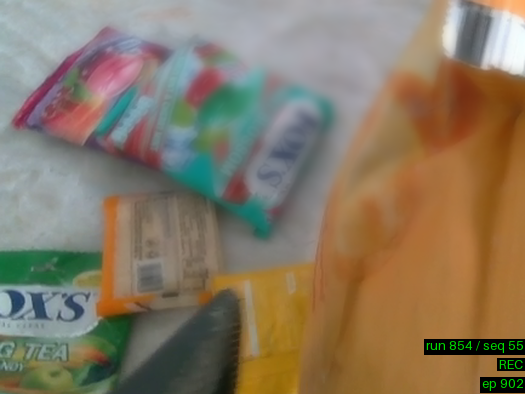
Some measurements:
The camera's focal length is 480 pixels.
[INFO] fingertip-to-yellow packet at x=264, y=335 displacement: Left by 0.042 m, down by 0.149 m, forward by 0.125 m.
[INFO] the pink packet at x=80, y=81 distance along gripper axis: 0.289 m.
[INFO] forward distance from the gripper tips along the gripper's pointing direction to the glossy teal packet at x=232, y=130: 0.254 m.
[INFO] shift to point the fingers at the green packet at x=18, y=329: Left by 0.182 m, down by 0.141 m.
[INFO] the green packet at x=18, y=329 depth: 0.269 m.
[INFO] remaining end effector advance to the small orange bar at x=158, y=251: 0.177 m.
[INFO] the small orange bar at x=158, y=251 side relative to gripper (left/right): Left.
